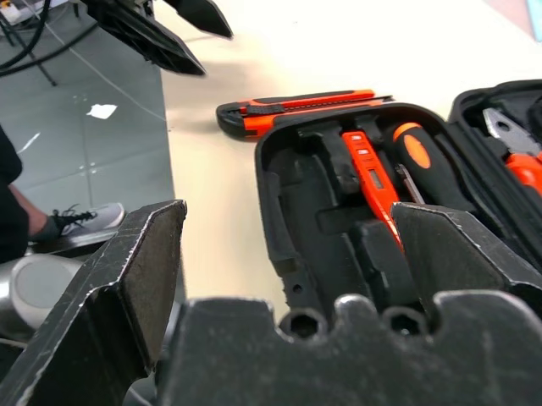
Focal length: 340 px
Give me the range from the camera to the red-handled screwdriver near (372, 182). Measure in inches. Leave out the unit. 8.6
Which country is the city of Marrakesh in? Marrakesh is in Morocco.
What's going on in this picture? A dark robot gripper is held over a pale table where an open black tool case holds red and black hand tools, with someone's foot visible off to the left.
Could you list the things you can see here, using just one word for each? Table, case, knife, screwdriver, gripper, shoe, floor, cable
